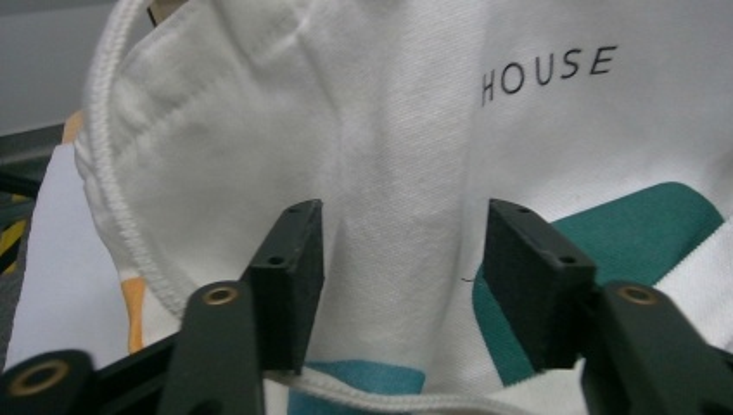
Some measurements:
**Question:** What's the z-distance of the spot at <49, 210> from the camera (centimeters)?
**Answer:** 28.6 centimeters

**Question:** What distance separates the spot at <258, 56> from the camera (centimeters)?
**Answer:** 10.0 centimeters

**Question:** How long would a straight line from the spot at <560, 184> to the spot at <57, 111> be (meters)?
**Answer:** 1.542 meters

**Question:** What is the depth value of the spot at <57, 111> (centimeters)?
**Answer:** 121.1 centimeters

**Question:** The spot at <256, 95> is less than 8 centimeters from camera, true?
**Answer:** no

